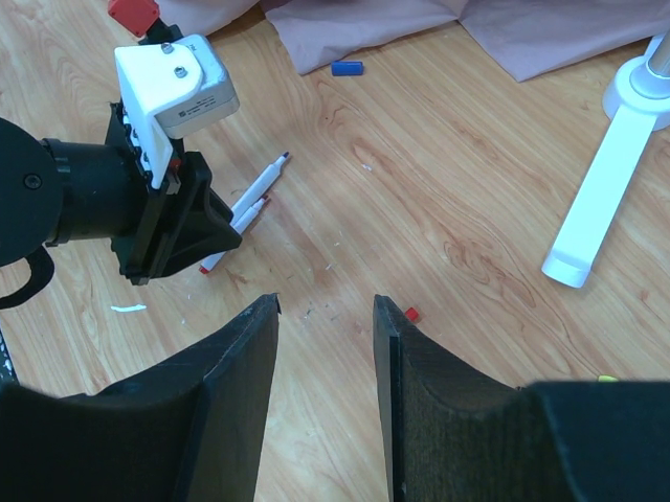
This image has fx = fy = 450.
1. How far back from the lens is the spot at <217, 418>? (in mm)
About 78 mm
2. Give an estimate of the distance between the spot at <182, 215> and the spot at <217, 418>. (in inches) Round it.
About 8 in
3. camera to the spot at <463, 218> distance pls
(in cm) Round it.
About 37 cm
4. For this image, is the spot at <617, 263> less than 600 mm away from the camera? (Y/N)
Y
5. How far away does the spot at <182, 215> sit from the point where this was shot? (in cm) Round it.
About 27 cm
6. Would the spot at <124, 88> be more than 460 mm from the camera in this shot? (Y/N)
N
